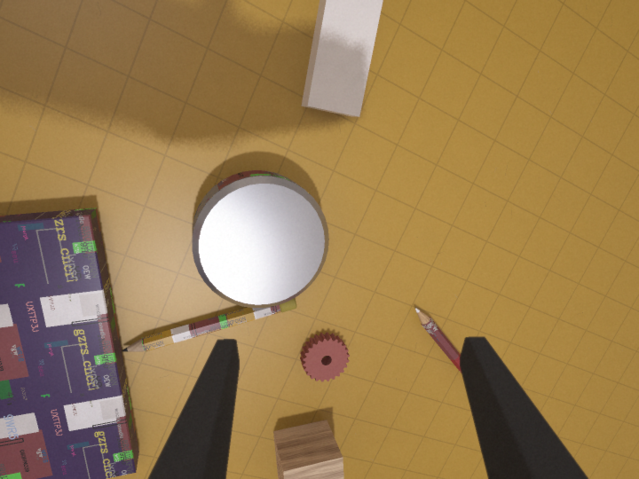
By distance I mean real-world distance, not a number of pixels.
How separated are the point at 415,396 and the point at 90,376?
24.8 centimetres

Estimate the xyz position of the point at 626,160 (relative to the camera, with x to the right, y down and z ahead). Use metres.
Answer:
(0.250, -0.064, 0.382)

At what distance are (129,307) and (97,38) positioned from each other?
0.165m

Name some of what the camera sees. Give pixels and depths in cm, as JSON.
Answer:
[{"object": "gear", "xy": [320, 350], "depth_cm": 34.4}, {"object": "cube", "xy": [308, 452], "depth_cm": 34.0}, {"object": "pencil", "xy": [207, 326], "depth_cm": 31.7}, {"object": "can", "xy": [259, 239], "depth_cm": 28.4}, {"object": "block", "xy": [341, 55], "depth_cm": 28.5}, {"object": "box", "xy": [60, 353], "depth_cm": 28.5}]

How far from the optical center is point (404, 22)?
307mm

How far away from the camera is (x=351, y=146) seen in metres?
0.320

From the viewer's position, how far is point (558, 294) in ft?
1.315

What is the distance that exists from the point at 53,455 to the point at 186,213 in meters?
0.177

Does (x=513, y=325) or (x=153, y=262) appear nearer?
(x=153, y=262)

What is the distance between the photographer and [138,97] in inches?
10.98

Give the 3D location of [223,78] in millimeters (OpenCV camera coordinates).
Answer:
(-59, -99, 288)

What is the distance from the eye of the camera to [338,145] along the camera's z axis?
318 mm

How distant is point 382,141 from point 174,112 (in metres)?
0.138

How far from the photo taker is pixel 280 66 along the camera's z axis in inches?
11.61

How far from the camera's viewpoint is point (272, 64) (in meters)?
0.293

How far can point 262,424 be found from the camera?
36.0cm

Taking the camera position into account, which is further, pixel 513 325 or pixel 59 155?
pixel 513 325
